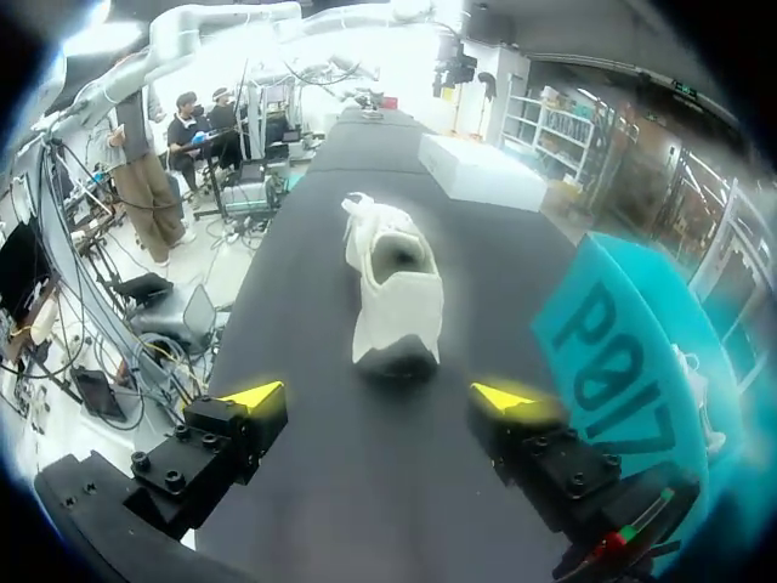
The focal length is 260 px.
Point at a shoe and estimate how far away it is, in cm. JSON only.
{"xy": [401, 286], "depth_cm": 18.9}
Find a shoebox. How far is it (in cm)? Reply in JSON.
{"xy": [474, 170], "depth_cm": 53.1}
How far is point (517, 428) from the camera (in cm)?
6.1
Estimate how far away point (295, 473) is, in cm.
17.6
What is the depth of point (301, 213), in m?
0.485
